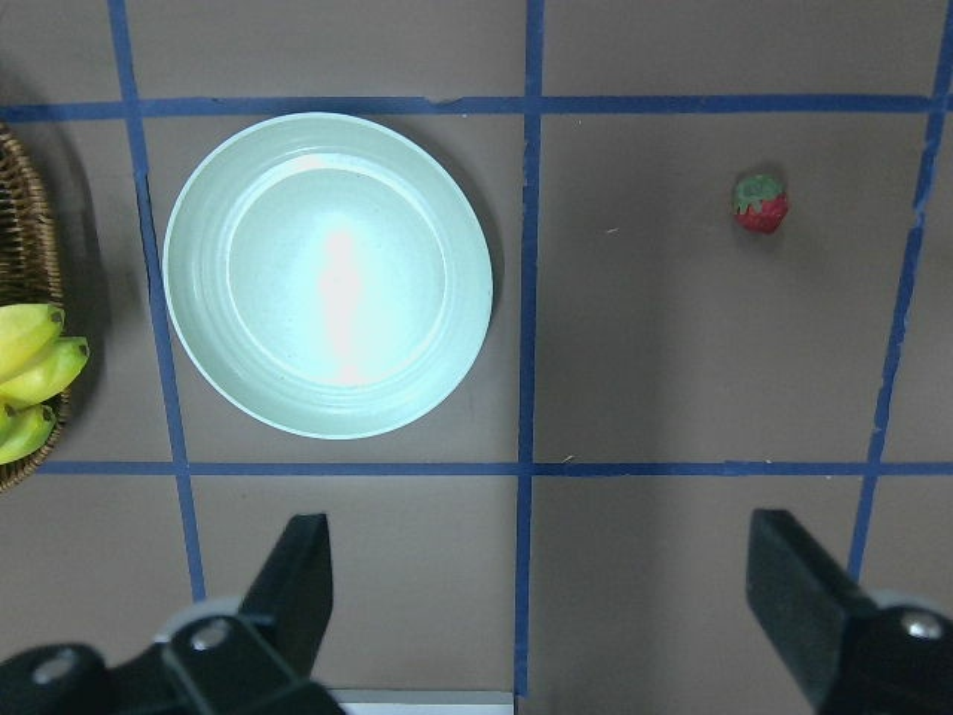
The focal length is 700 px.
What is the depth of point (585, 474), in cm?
48.4
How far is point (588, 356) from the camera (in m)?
0.457
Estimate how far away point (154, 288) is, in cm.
44.4
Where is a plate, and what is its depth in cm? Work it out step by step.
Pixel: (329, 279)
Opposite edges: (207, 157), (445, 395)
Span in pixels = √((445 - 207)² + (395 - 157)²) = 337 px
Physical span ≈ 19.7 cm
Distance from the camera = focal length × physical span / span in pixels = 700 × 19.7 / 337 = 40.9 cm
